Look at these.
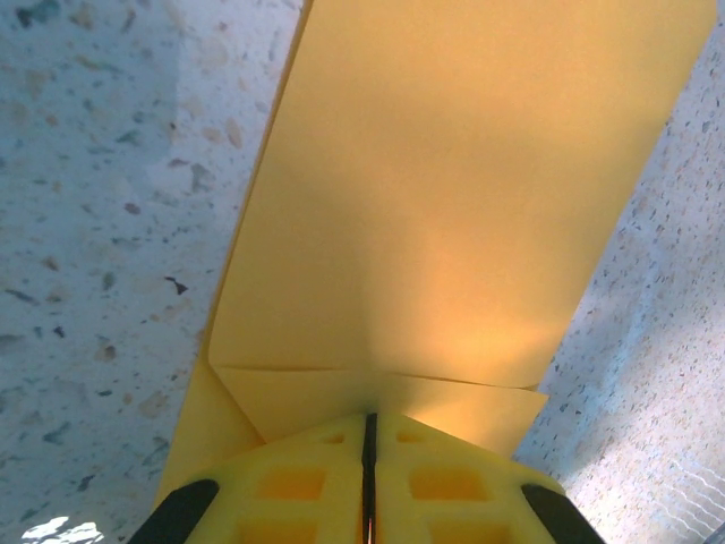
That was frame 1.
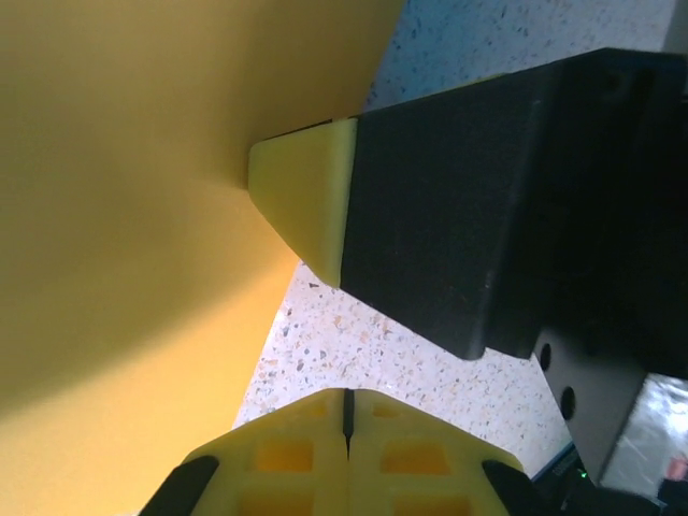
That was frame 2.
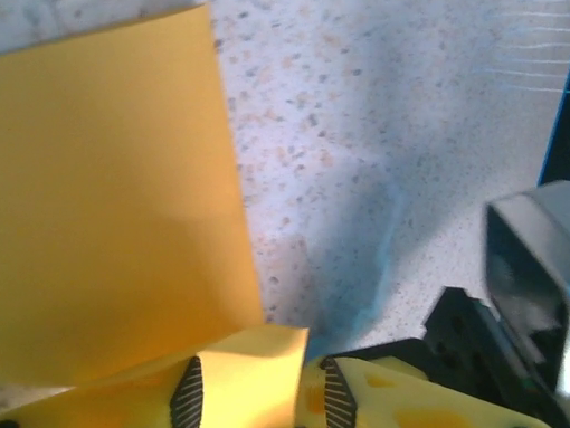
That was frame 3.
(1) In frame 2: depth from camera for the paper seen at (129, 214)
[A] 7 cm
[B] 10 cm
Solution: [B]
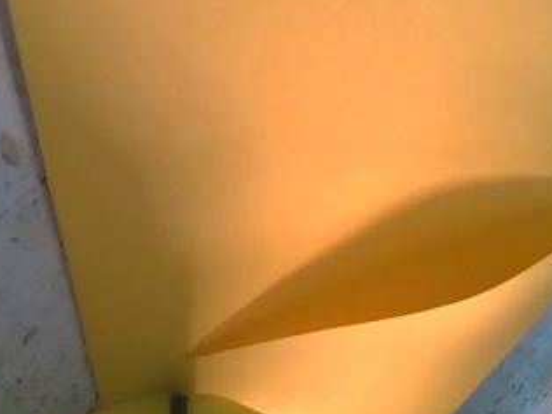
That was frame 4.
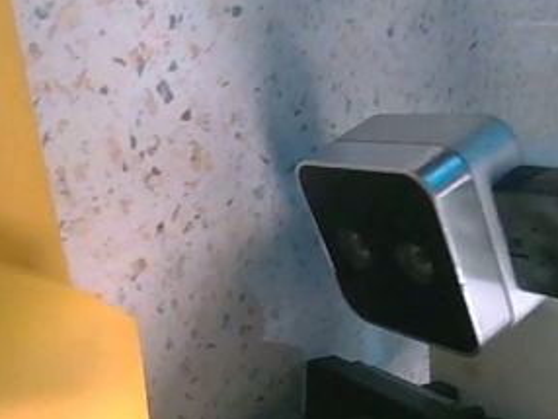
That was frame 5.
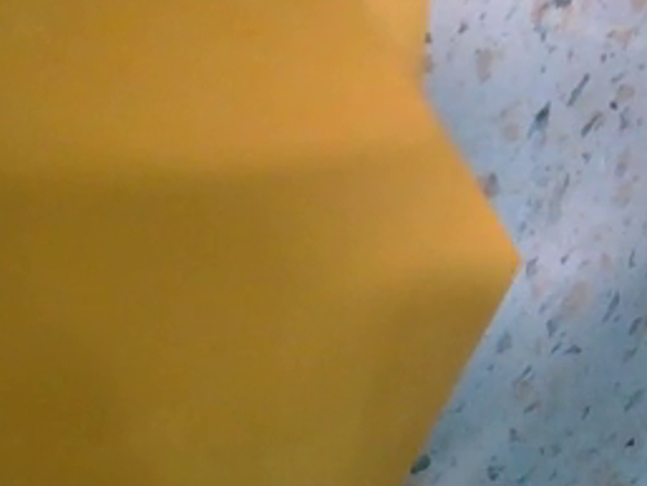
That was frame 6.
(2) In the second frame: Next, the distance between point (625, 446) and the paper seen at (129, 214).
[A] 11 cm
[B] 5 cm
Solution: [A]
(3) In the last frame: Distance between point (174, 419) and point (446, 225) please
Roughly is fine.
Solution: 3 cm
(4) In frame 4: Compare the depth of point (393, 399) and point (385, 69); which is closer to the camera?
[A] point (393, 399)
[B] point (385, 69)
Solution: [B]
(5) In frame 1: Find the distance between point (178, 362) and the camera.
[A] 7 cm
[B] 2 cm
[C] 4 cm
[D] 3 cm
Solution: [A]
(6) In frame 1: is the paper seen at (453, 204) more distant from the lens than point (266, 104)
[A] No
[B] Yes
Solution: [B]
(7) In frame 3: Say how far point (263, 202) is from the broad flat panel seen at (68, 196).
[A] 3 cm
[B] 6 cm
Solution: [B]
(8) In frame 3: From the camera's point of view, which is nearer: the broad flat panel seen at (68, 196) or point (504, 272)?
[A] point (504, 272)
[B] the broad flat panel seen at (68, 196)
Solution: [B]
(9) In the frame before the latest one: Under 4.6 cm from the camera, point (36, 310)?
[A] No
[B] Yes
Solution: [A]
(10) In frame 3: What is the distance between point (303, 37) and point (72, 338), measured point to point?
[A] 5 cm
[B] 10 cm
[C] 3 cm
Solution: [B]
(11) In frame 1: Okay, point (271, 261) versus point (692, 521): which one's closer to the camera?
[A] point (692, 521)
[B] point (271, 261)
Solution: [B]
